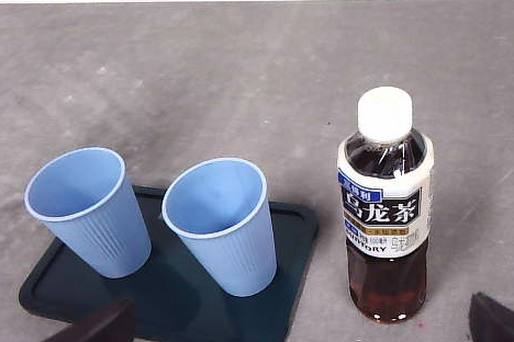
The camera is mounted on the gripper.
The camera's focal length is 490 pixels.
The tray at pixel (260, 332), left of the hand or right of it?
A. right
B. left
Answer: B. left
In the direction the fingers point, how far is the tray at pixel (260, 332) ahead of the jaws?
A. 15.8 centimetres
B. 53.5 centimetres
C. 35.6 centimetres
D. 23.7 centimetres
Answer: D. 23.7 centimetres
